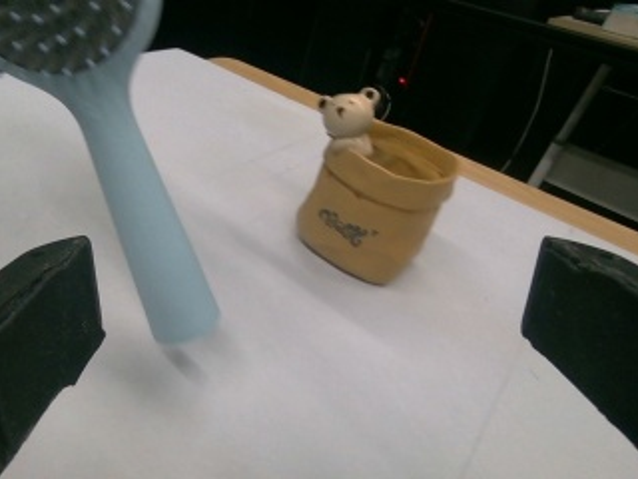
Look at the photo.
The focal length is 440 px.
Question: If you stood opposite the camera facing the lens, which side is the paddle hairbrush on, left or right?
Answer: Right

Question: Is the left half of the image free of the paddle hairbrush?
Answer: No

